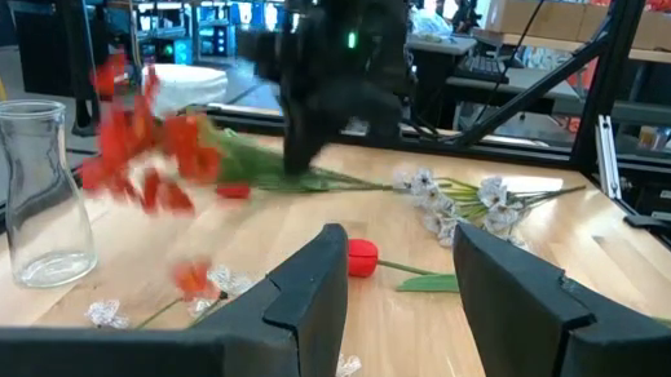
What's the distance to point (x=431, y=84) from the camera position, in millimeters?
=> 1182 mm
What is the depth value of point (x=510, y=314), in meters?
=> 0.075 m
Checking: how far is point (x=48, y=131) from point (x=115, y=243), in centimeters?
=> 13.8 cm
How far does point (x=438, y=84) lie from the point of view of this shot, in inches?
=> 46.4 in
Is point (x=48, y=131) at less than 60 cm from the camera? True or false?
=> true
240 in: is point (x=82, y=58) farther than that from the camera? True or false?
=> false
